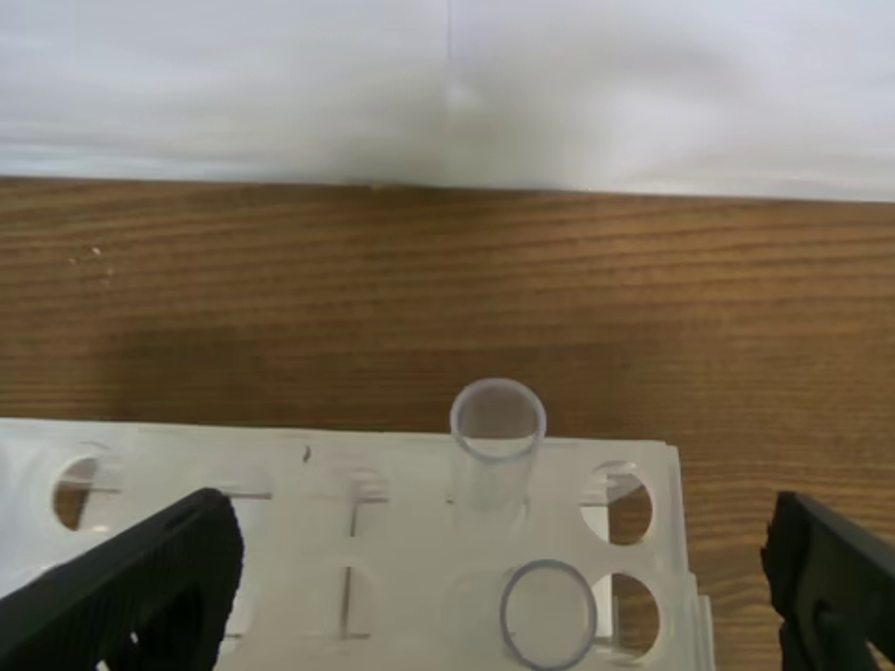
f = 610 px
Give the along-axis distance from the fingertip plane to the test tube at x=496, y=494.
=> roughly 34 millimeters
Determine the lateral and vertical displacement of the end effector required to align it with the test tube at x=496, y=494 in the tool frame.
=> left by 2 millimeters and down by 24 millimeters
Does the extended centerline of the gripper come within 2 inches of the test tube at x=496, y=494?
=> yep
